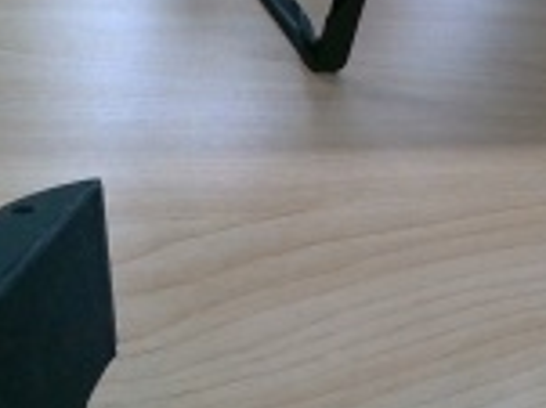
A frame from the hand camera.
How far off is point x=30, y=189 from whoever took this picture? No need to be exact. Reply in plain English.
Looking through the camera, point x=30, y=189 is about 0.24 metres away.
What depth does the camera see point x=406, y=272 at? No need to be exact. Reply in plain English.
From the lens, point x=406, y=272 is about 0.24 metres away.
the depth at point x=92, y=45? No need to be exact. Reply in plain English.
Looking through the camera, point x=92, y=45 is about 0.32 metres away.
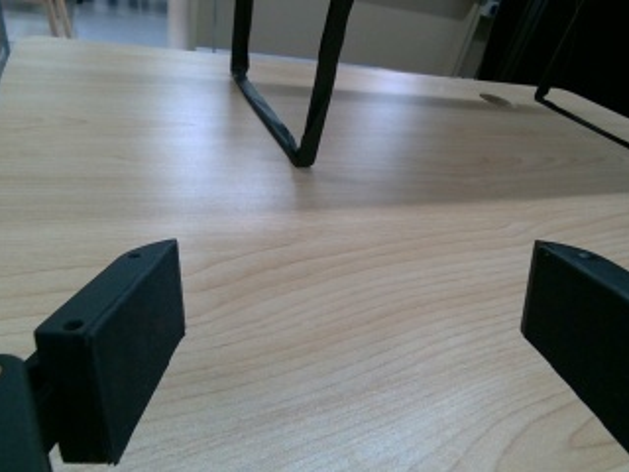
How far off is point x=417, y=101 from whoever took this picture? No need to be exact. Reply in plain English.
Looking through the camera, point x=417, y=101 is about 0.53 metres away.
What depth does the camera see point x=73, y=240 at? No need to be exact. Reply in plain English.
From the lens, point x=73, y=240 is about 0.22 metres away.
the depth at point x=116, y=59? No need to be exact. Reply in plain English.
Looking through the camera, point x=116, y=59 is about 0.44 metres away.
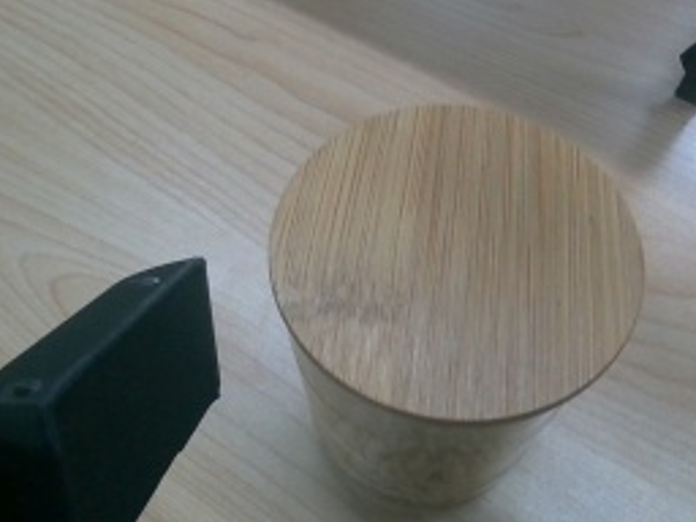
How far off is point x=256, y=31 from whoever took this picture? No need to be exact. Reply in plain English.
Looking through the camera, point x=256, y=31 is about 0.27 metres away.
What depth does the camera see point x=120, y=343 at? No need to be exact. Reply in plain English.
From the lens, point x=120, y=343 is about 0.07 metres away.
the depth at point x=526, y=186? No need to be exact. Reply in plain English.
Looking through the camera, point x=526, y=186 is about 0.11 metres away.
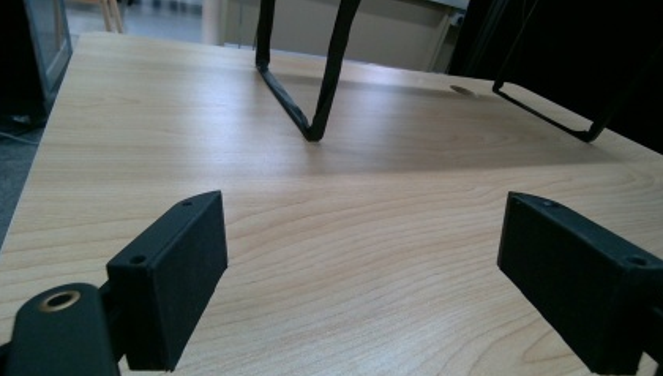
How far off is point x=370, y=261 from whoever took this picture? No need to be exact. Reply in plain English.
Looking through the camera, point x=370, y=261 is about 0.22 metres away.
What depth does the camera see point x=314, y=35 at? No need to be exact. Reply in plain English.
From the lens, point x=314, y=35 is about 1.70 metres away.
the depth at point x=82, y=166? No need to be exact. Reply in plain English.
Looking through the camera, point x=82, y=166 is about 0.23 metres away.
